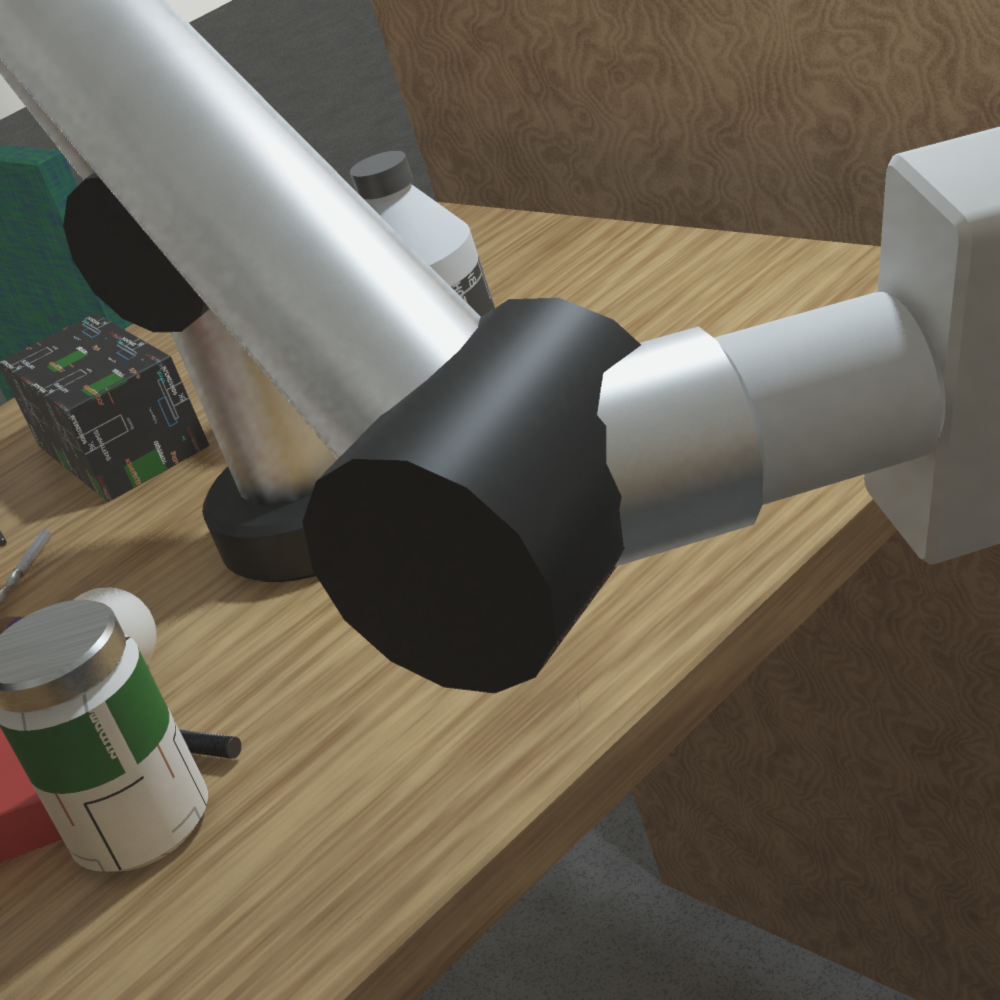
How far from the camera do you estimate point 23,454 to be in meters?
1.115

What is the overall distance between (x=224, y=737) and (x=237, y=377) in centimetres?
18.3

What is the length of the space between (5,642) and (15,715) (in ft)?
0.111

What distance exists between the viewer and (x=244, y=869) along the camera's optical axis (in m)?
0.699

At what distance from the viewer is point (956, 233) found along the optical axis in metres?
0.484

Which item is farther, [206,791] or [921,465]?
[206,791]

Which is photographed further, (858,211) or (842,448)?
(858,211)

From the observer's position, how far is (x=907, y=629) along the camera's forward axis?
1329mm

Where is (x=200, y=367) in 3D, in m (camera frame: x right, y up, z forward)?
(-0.146, 0.065, 0.846)

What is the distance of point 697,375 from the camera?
499 millimetres

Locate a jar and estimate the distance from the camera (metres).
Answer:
[97, 737], 0.681 metres

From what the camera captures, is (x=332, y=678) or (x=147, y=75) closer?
(x=147, y=75)

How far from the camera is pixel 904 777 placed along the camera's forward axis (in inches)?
56.56

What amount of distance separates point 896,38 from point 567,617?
675 mm

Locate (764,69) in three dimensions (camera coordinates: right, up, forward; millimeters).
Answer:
(171, 278, 1120)

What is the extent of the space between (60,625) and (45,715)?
0.040 metres

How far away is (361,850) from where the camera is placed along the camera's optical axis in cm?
68.8

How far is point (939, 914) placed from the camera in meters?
1.511
